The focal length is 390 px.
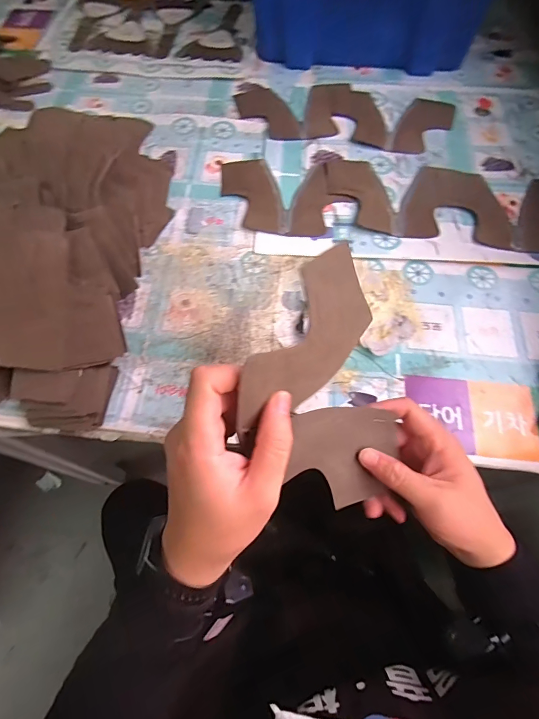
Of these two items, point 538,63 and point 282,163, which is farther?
point 538,63

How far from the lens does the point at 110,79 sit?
699 millimetres

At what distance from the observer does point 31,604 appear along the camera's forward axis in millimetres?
997

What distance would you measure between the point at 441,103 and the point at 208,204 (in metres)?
0.41

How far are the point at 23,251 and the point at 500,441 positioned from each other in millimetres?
535

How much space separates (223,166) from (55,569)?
1058 mm

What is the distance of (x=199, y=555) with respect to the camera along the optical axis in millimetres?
242

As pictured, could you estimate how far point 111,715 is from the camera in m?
0.32

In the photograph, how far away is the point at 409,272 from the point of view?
0.51 m

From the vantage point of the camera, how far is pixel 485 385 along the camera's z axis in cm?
44.2

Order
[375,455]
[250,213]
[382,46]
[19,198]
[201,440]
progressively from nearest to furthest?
[201,440], [375,455], [19,198], [250,213], [382,46]

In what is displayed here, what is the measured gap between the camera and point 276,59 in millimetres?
717

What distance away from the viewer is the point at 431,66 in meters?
0.69

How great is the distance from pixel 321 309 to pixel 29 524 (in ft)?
3.72

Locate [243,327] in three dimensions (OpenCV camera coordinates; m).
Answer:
(-0.031, -0.039, 0.481)

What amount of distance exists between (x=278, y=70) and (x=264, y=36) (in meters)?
0.06

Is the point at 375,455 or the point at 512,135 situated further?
the point at 512,135

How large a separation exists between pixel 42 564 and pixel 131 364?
2.908 ft

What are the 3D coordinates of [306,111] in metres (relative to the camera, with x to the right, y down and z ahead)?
(0.060, -0.404, 0.642)

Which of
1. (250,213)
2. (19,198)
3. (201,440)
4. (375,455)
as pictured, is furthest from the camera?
(250,213)

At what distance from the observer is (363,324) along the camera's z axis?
320mm

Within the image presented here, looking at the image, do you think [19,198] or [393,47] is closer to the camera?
[19,198]

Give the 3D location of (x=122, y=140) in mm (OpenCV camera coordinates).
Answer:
(-174, -259, 467)
